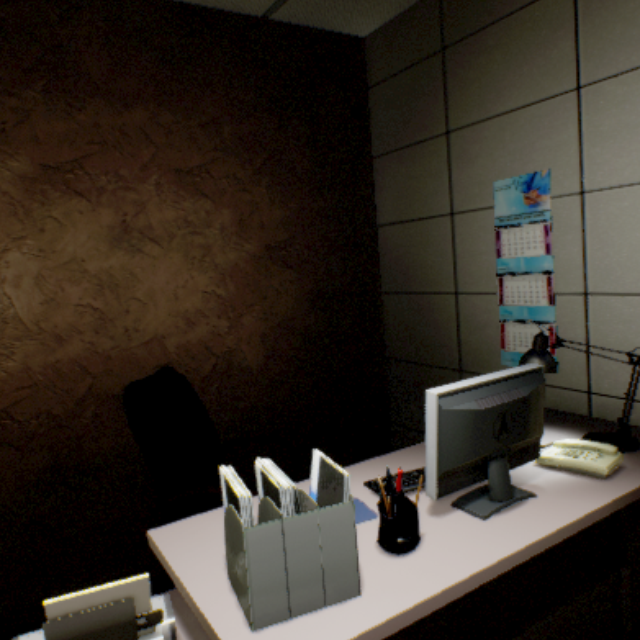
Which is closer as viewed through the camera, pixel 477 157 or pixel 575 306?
pixel 575 306

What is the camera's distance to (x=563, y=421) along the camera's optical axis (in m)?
2.56

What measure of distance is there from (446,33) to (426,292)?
156 cm

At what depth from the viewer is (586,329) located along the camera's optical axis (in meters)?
2.62

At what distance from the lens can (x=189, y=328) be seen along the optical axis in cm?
308

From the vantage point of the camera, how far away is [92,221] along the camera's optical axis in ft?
9.04

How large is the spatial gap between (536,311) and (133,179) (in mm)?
2308

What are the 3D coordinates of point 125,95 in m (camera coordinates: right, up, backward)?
(-1.08, 1.24, -2.82)

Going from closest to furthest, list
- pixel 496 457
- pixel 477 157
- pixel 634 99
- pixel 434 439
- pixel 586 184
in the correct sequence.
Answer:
pixel 434 439 < pixel 496 457 < pixel 634 99 < pixel 586 184 < pixel 477 157

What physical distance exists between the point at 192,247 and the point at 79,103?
3.14 ft

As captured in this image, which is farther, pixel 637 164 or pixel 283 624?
pixel 637 164

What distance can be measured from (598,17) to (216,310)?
95.4 inches

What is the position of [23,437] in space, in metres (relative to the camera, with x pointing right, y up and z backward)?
(-1.52, -0.60, -2.63)

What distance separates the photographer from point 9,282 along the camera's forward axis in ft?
8.38

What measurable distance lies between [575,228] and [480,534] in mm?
1670

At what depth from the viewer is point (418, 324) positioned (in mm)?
3595

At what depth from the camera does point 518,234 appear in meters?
2.85

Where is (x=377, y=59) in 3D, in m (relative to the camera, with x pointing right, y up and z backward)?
(0.39, 1.81, -3.61)

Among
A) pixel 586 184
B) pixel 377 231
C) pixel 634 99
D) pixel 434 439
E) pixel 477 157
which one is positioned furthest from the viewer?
pixel 377 231

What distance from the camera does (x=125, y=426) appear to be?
290 centimetres

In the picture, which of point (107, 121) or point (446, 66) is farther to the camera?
point (446, 66)

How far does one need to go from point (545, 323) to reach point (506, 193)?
0.73 metres

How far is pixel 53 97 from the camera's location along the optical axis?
2.62m
